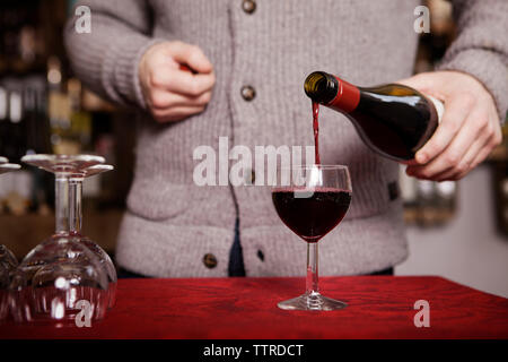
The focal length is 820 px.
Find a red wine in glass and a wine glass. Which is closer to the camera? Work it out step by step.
Red wine in glass: pixel (312, 218), depth ≈ 83.9 cm
Wine glass: pixel (60, 259), depth ≈ 75.2 cm
Compare the depths: 75.2 < 83.9
Closer: wine glass
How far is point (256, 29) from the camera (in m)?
1.037
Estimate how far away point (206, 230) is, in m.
1.044
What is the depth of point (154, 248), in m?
1.062
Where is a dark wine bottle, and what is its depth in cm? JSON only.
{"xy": [381, 113], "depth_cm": 92.8}
